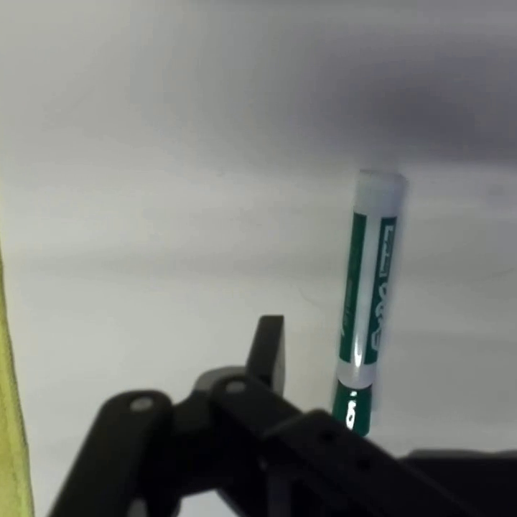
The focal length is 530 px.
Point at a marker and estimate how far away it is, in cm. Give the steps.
Location: (365, 302)
Opposite edges: (344, 300), (386, 305)
Span in pixels = √((386 - 344)² + (305 - 300)²) = 42 px
True span ≈ 2.0 cm
Depth = focal length × true span / span in pixels = 530 × 2.0 / 42 = 25.2 cm
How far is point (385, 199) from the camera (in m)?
0.227
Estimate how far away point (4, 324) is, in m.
0.235
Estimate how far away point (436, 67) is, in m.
0.211
